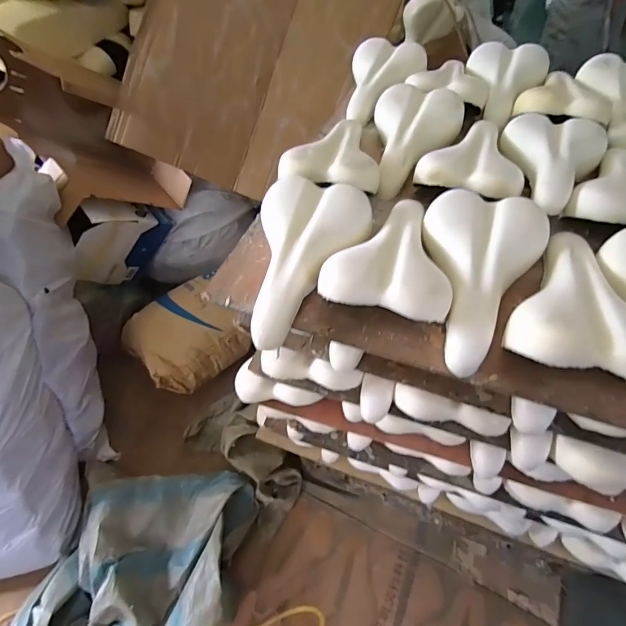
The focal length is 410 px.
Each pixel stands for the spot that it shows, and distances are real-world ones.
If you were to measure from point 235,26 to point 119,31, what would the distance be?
0.537m

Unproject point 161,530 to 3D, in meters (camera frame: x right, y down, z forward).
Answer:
(-0.418, 0.602, 1.133)

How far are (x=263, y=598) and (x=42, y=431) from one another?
742 mm

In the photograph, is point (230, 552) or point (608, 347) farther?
point (230, 552)

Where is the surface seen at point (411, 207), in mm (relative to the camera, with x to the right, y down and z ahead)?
(144, -154, 599)

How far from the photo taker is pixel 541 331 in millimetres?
441

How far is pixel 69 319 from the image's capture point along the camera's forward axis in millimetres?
1267

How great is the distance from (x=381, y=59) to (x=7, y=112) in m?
1.245

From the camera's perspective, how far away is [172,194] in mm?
1457

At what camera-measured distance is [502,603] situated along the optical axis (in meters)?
1.080

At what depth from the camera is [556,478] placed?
0.574 m

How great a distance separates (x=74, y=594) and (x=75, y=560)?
76mm

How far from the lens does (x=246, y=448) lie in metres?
1.153

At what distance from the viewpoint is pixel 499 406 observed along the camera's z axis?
1.786 ft

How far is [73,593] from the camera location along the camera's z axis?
1.014 metres

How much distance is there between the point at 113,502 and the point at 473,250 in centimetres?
109.9

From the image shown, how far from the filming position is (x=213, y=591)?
983 millimetres

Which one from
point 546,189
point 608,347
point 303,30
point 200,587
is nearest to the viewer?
point 608,347

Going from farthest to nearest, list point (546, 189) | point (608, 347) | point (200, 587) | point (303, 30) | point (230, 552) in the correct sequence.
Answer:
point (303, 30)
point (230, 552)
point (200, 587)
point (546, 189)
point (608, 347)

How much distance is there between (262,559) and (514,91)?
1302 millimetres

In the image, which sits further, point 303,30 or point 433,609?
point 303,30

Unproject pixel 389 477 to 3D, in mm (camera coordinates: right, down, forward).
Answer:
(154, 331, 825)

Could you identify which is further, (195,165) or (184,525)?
(195,165)
